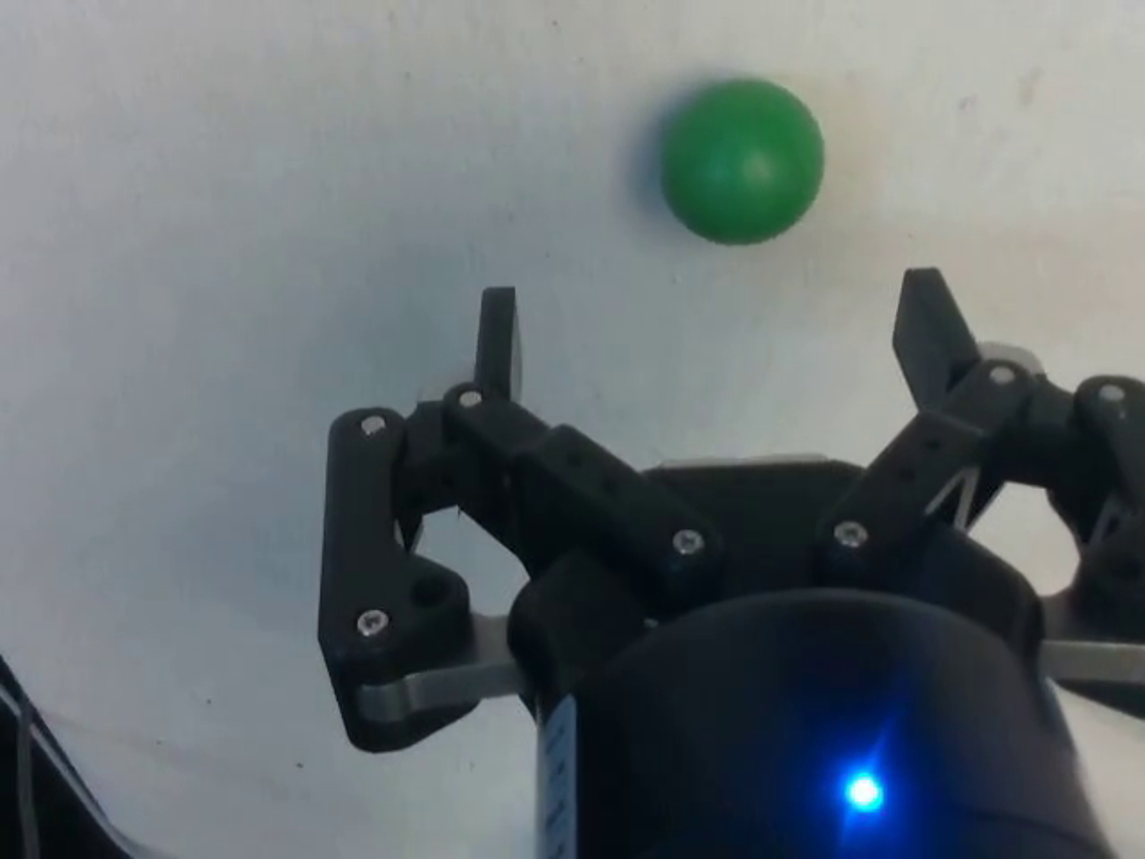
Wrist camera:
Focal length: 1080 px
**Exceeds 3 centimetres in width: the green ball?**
yes

